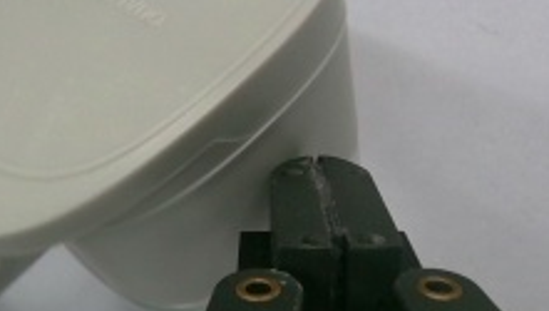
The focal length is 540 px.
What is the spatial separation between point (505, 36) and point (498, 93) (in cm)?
3.2

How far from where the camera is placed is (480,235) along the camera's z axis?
0.18 meters

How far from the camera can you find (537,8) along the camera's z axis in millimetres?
231

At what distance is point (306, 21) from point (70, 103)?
4.0cm

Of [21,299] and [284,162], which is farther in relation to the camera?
[21,299]

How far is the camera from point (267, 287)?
2.93 inches

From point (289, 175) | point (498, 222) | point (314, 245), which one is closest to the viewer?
point (314, 245)

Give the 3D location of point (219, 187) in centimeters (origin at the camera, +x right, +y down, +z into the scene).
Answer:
(-1.0, 0.6, 9.4)

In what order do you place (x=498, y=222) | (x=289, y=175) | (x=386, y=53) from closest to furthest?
(x=289, y=175)
(x=498, y=222)
(x=386, y=53)

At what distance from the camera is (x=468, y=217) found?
18.1 cm

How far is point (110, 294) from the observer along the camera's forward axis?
190mm

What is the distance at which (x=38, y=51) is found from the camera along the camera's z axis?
0.305 feet

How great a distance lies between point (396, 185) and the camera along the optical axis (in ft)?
0.64

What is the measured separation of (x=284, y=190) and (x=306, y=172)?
0.034 ft

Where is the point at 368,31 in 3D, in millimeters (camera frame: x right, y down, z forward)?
(42, -55, 243)

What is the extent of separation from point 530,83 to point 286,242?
0.544 feet

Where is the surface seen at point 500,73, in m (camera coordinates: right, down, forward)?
(0.089, -0.032, 0.214)

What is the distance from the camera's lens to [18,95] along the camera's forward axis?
87mm

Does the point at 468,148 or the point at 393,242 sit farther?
the point at 468,148

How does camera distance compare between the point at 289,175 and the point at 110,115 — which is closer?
the point at 110,115

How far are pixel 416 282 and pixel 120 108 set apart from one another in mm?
51

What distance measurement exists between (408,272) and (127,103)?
49 mm

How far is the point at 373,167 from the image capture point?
20.0 centimetres
